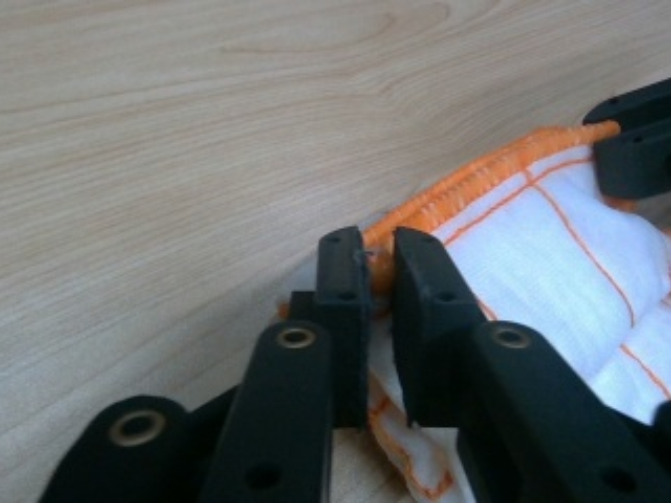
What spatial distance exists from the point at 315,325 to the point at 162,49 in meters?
0.16

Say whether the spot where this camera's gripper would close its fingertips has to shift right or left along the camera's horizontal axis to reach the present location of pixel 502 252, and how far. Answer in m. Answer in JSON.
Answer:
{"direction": "right", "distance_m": 0.032}

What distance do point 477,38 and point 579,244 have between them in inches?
6.62

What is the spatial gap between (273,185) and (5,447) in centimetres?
10.5

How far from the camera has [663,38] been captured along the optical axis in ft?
1.00

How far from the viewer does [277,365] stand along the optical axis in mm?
64

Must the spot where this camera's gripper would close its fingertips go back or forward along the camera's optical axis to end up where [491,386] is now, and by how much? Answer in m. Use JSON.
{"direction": "back", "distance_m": 0.051}

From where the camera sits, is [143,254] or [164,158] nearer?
[143,254]

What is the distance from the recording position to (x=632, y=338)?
14.9 centimetres

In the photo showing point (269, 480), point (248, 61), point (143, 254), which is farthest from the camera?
point (248, 61)

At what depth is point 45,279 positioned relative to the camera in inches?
4.95

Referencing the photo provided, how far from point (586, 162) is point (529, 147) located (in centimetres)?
2.8

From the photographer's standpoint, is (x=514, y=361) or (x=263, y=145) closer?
(x=514, y=361)

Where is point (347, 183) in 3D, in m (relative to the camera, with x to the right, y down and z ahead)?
(0.004, -0.025, 0.170)

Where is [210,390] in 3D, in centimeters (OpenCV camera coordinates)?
(-3.3, 3.7, 12.1)

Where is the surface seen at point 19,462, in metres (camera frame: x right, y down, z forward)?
(-0.072, 0.048, 0.103)

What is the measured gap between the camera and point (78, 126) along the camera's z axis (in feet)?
0.51

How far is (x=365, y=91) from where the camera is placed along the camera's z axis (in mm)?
201

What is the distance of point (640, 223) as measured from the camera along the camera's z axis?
15.2cm

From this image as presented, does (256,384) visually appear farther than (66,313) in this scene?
No

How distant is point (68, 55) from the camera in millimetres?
171

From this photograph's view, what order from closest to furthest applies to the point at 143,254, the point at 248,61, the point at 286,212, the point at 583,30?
the point at 143,254, the point at 286,212, the point at 248,61, the point at 583,30

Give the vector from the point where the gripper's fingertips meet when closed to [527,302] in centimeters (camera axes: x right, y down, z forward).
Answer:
(3.7, 0.5, -0.5)

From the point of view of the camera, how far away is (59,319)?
121 mm

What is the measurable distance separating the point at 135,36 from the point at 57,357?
135 mm

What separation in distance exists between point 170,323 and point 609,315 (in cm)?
11.8

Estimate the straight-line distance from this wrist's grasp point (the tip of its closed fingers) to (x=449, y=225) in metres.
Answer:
0.02
